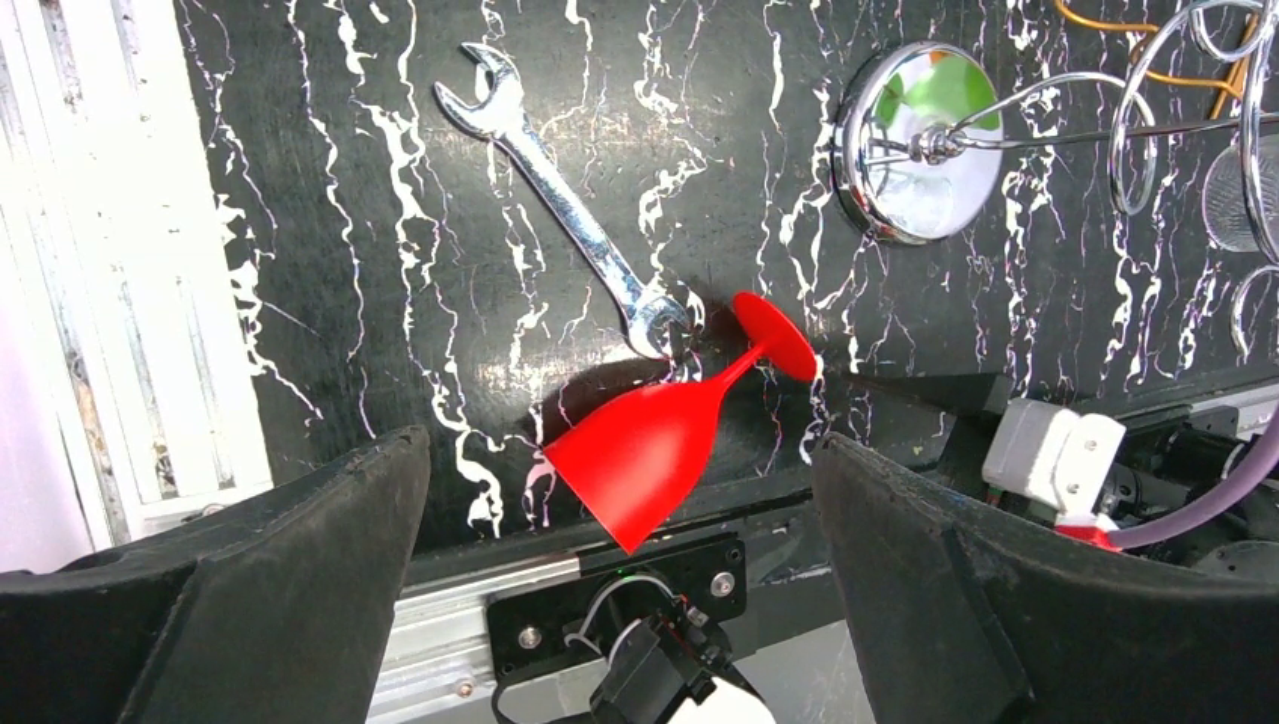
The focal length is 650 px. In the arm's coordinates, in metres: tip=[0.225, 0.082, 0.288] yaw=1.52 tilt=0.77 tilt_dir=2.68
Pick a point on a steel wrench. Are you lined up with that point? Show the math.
Steel wrench: at (495, 119)
Going straight down, the gripper lands at: (460, 321)
Error right in the picture ≈ 0.023 m
Error up in the picture ≈ 0.118 m
Picture right, in the arm's axes = (cos(yaw), sin(yaw)) = (cos(1.52), sin(1.52)) = (0.051, 0.999)
Picture up, in the arm's axes = (-sin(yaw), cos(yaw)) = (-0.999, 0.051)
Move = error right * picture right + error up * picture up = 0.023 * (0.051, 0.999) + 0.118 * (-0.999, 0.051) = (-0.117, 0.029) m
Target = tip + move = (0.225, 0.082) + (-0.117, 0.029) = (0.108, 0.111) m
Distance to move = sqrt((-0.117)^2 + 0.029^2) = 0.121 m
Lined up (within 0.02 m)? 0.121 >= 0.02, so no
